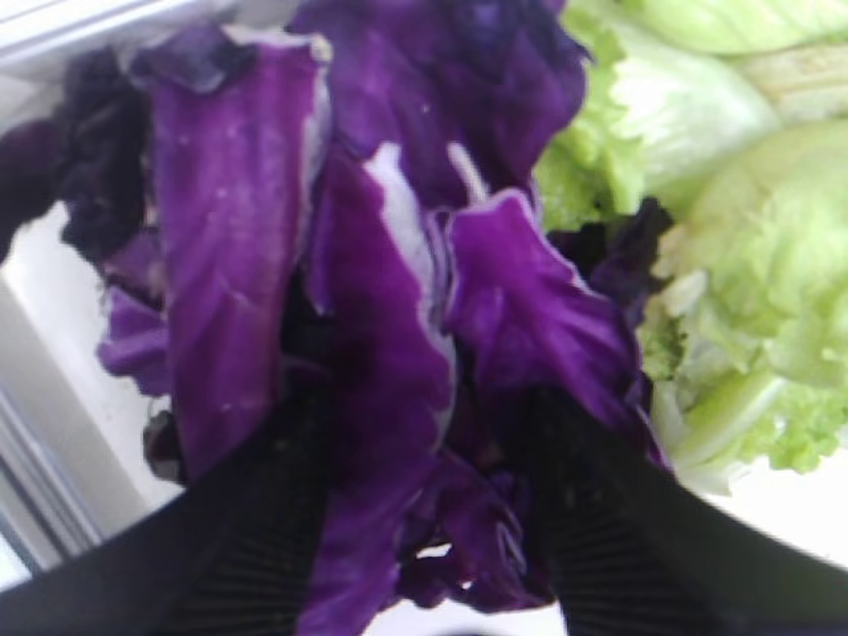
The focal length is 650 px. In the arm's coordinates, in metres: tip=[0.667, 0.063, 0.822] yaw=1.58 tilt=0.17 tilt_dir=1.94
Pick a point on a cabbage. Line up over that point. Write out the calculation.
Cabbage: at (386, 399)
Going straight down, the gripper lands at: (431, 437)
Gap right in the picture ≈ -0.008 m
Gap up in the picture ≈ 0.010 m
Picture right, in the arm's axes = (cos(yaw), sin(yaw)) = (cos(1.58), sin(1.58)) = (-0.009, 1.000)
Picture up, in the arm's axes = (-sin(yaw), cos(yaw)) = (-1.000, -0.009)
Move = gap right × picture right + gap up × picture up = -0.008 × (-0.009, 1.000) + 0.010 × (-1.000, -0.009) = (-0.010, -0.008) m
New position = tip + move = (0.667, 0.063) + (-0.010, -0.008) = (0.657, 0.055) m
Length of the move = √((-0.010)² + (-0.008)²) = 0.013 m
Lined up to begin with (within 0.02 m)? 0.013 < 0.02, so yes
